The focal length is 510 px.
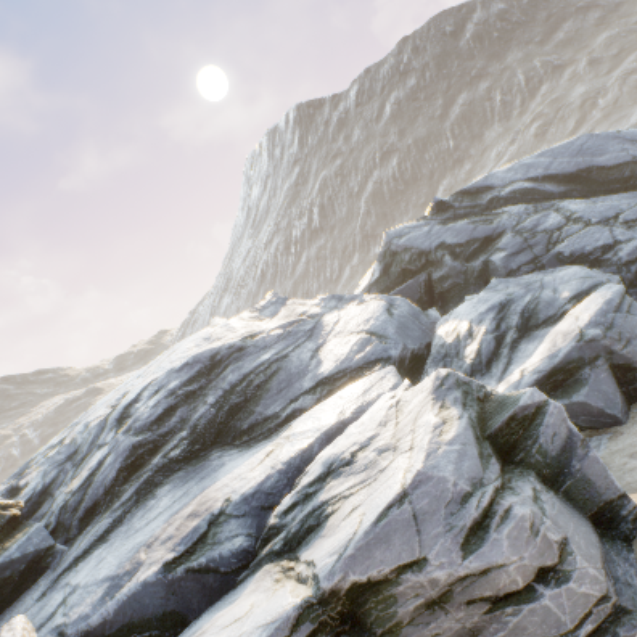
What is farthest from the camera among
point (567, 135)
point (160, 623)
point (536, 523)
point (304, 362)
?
point (567, 135)

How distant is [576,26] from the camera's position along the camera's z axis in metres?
86.0

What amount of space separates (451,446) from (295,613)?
9.75 feet

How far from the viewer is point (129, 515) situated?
13.0 m

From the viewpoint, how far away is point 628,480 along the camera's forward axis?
887 centimetres

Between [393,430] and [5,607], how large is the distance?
435 inches

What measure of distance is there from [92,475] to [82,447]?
2.76 meters

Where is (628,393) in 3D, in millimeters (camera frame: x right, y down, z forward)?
(7282, 1783, 11643)

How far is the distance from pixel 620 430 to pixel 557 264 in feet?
28.6

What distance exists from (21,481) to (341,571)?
17.5 meters

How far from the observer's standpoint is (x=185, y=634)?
8.30 m

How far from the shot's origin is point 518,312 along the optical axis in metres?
14.8

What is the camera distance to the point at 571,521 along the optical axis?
6518mm

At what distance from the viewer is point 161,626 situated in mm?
8986

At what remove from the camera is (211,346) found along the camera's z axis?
60.6 feet

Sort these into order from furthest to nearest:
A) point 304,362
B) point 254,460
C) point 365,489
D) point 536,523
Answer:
1. point 304,362
2. point 254,460
3. point 365,489
4. point 536,523

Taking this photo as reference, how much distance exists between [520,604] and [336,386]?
9.17m

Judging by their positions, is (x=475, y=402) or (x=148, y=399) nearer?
(x=475, y=402)

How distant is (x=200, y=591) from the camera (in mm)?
9012

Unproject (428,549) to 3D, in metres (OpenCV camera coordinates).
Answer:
(1.33, 2.79, 5.81)

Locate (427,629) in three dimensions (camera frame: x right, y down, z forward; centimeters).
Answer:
(134, 385, 582)

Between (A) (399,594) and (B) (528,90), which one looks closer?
(A) (399,594)

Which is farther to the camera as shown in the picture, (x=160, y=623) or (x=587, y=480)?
(x=160, y=623)
